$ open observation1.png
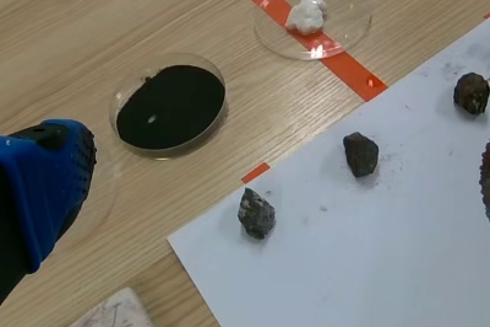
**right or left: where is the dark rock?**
right

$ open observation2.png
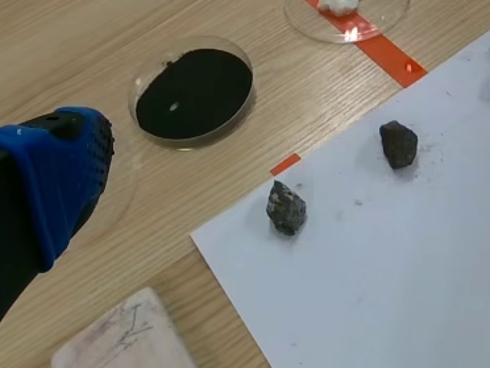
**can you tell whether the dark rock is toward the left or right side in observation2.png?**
right

